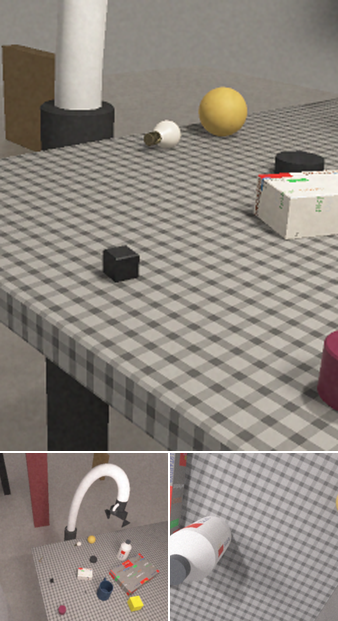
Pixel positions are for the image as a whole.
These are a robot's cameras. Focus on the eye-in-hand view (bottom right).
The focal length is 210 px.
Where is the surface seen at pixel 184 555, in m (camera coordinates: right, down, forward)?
(-0.075, 0.021, 0.227)

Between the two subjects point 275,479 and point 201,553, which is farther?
point 275,479

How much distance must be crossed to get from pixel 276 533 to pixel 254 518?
44 mm

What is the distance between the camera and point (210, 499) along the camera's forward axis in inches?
13.42

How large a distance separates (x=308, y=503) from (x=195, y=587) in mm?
252

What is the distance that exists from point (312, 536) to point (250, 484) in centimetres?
13.2

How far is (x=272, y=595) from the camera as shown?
37.7 cm

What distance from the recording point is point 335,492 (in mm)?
321

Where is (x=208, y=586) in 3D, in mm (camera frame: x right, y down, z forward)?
(-84, 91, 384)

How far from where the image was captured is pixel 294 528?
341 millimetres

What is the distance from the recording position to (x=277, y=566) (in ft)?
1.19

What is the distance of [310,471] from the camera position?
0.32 meters

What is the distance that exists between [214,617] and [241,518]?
0.20m

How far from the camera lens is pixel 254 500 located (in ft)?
1.10

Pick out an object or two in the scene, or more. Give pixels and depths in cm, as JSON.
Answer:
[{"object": "bottle", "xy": [194, 550], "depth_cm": 23.5}]

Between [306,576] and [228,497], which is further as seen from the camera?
[306,576]

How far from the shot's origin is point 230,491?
1.098 ft

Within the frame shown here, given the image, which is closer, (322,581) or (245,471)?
(245,471)
